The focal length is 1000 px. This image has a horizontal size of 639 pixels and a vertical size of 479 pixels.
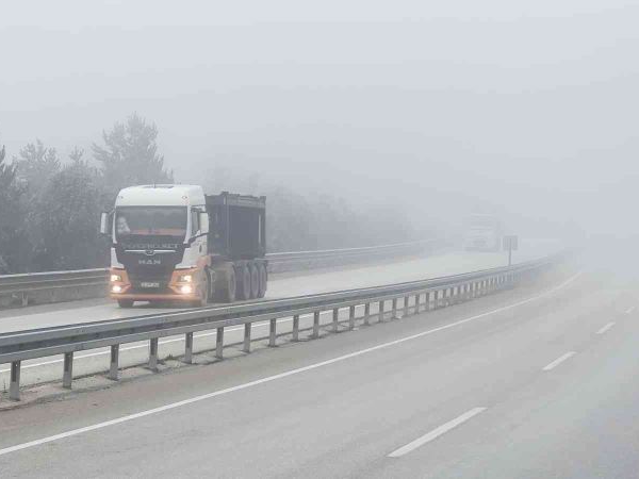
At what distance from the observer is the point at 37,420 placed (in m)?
9.99

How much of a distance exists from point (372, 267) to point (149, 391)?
137 ft

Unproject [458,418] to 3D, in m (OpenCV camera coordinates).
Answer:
(1.43, 1.85, 10.30)

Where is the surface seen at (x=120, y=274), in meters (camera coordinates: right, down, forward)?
(-4.95, 0.86, 25.22)

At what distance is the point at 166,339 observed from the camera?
19.4 metres

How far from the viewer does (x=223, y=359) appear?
15.9 meters

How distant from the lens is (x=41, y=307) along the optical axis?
26.2m

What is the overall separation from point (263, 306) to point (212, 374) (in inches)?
136

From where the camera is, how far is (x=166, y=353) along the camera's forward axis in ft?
54.7

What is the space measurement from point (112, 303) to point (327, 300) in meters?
9.31

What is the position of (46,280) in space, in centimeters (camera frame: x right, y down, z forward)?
(-742, 112, 2760)

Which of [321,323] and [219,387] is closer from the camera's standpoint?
[219,387]

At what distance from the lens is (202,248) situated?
26.1 metres

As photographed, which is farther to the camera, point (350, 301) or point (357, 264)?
point (357, 264)

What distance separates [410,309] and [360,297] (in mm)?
6572

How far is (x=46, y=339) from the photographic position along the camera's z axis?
1157cm

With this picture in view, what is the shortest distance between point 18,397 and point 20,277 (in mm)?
15764

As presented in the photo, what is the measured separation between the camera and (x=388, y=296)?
24437 millimetres

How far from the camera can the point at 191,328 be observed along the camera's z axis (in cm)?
1499

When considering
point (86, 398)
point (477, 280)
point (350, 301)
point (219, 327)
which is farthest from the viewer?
point (477, 280)

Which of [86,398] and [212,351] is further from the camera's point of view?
[212,351]

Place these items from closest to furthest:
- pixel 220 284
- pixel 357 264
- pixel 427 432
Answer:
pixel 427 432 → pixel 220 284 → pixel 357 264

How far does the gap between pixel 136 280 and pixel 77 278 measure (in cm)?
471
